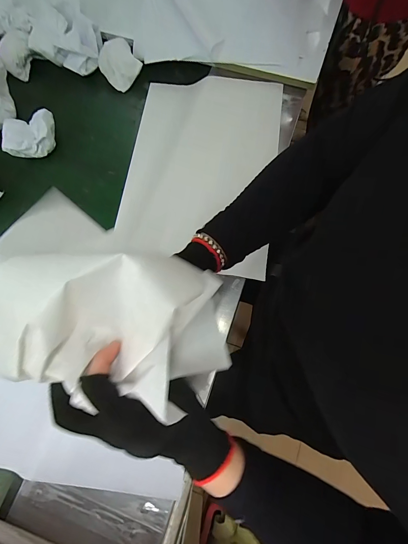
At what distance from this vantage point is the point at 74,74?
0.695 m

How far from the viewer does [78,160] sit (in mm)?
640

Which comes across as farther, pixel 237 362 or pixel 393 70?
pixel 393 70

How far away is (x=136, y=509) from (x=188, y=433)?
290 mm

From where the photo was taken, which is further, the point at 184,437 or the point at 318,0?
the point at 318,0

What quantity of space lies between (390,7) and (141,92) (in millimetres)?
650

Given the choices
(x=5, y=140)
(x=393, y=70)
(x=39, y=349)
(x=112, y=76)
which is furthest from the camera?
(x=393, y=70)

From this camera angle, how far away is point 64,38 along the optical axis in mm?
664

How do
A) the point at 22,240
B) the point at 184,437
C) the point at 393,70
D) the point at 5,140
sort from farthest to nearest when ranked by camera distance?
the point at 393,70
the point at 5,140
the point at 184,437
the point at 22,240

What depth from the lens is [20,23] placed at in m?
0.701

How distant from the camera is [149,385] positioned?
206 mm

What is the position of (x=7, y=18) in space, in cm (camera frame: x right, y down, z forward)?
(-49.1, -63.1, 69.5)

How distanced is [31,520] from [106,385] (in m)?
0.404

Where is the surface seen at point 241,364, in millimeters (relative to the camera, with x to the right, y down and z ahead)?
(56, 138, 418)

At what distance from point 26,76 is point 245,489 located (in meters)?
0.969

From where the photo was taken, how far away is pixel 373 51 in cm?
71.3

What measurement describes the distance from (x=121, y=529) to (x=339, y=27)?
1161 millimetres

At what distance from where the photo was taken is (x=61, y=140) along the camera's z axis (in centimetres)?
65.0

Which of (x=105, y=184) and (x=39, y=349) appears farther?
(x=105, y=184)

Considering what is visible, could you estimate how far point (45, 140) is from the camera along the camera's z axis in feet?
1.936

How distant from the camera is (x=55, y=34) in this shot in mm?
673

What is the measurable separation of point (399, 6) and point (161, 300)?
994mm

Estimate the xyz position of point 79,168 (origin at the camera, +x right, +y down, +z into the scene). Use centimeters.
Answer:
(-28.3, -23.5, 63.4)
